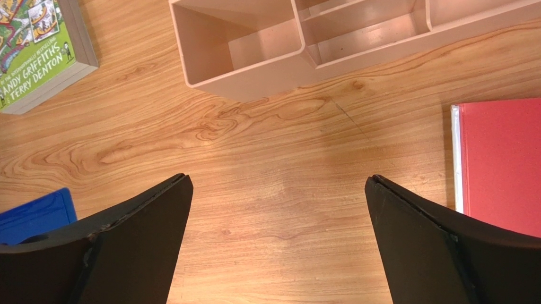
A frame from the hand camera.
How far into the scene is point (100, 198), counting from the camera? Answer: 34.4 cm
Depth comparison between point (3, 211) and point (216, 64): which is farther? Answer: point (3, 211)
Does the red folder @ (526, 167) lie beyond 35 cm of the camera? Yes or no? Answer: no
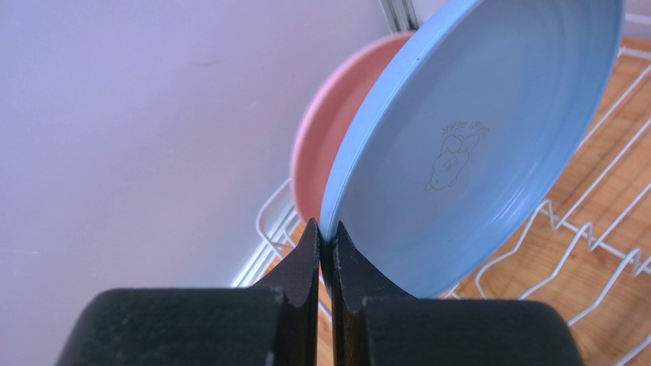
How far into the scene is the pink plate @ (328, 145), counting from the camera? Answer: 24.9 cm
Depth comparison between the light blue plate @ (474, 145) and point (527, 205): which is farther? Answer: point (527, 205)
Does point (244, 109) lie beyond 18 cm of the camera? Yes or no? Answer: yes
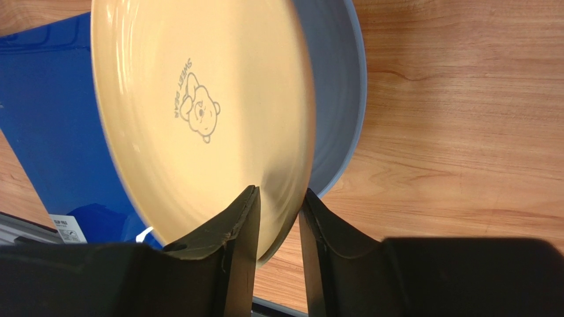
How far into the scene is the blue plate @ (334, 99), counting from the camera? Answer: 18.3 cm
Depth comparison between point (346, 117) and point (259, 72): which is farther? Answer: point (346, 117)
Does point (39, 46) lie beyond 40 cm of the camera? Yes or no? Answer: no
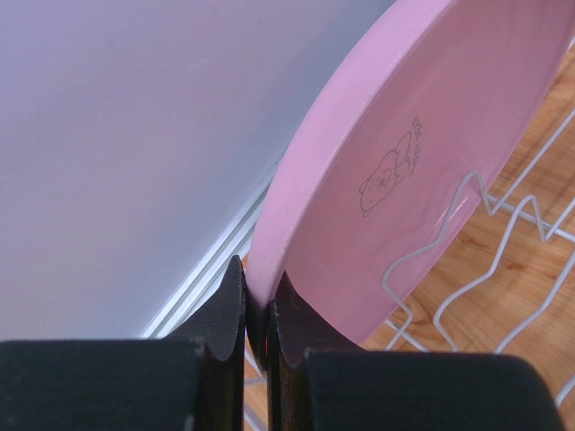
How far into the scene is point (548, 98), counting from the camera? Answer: 30.5 cm
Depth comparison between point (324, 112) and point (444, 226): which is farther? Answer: point (444, 226)
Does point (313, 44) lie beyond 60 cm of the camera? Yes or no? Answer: no
